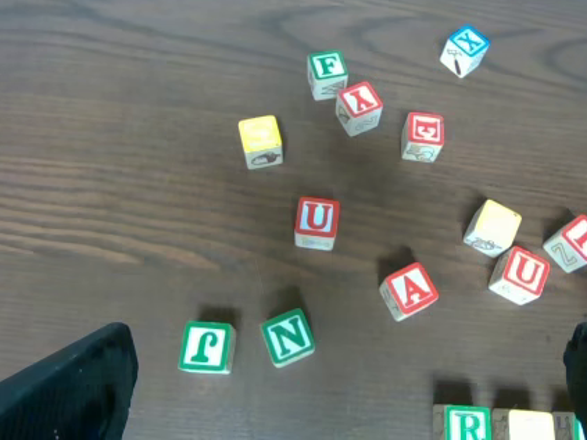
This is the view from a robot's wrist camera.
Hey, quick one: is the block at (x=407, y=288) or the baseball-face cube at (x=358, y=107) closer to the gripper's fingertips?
the block
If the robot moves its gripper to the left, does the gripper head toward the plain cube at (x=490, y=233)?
no
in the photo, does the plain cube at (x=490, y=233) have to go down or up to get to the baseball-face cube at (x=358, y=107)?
up
